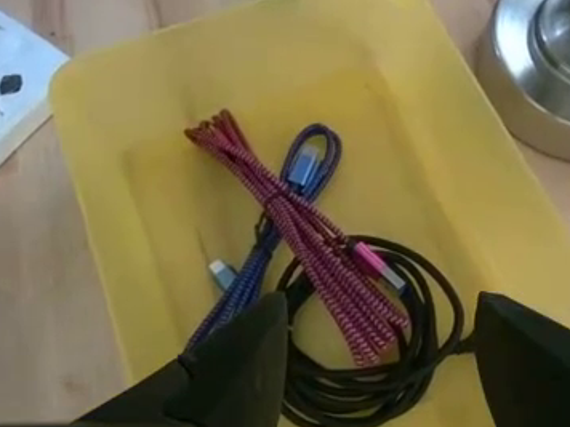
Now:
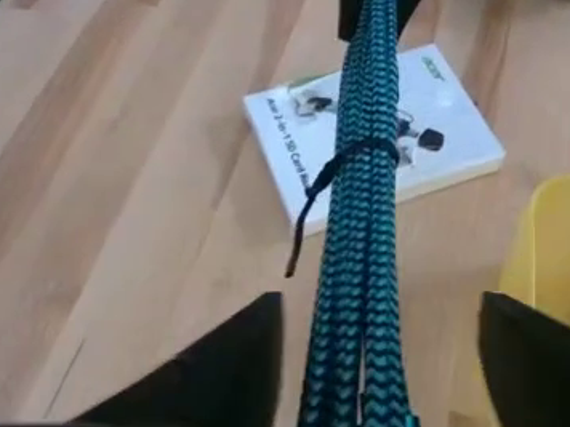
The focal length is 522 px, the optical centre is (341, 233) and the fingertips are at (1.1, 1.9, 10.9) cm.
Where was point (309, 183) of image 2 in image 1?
out of view
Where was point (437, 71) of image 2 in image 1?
out of view
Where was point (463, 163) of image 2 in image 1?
[45, 89]
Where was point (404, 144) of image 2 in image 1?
out of view
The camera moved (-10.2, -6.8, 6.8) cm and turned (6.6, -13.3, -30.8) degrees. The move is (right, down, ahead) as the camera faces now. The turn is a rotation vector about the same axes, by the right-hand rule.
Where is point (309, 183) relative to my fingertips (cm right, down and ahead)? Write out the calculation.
Same point in image 1: out of view, so can't triangulate
Estimated depth: about 25.4 cm
Right of the camera = (x - centre x) * depth / focal length = (309 - 341) * 25.4 / 522 = -1.6 cm
Down from the camera = (y - centre y) * depth / focal length = (183 - 233) * 25.4 / 522 = -2.4 cm
From the fingertips = (right, down, depth) - fingertips = (-1.6, -2.4, 25.4) - (1.1, 1.9, 10.9) = (-2.7, -4.3, 14.5) cm
Between the fingers? no
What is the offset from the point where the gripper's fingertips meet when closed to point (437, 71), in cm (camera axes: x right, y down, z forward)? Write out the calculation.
Same point in image 1: out of view, so can't triangulate
Estimated depth: about 28.8 cm
Right of the camera = (x - centre x) * depth / focal length = (437 - 341) * 28.8 / 522 = 5.3 cm
Down from the camera = (y - centre y) * depth / focal length = (71 - 233) * 28.8 / 522 = -8.9 cm
From the fingertips = (right, down, depth) - fingertips = (5.3, -8.9, 28.8) - (1.1, 1.9, 10.9) = (4.2, -10.8, 17.9) cm
Between the fingers? no
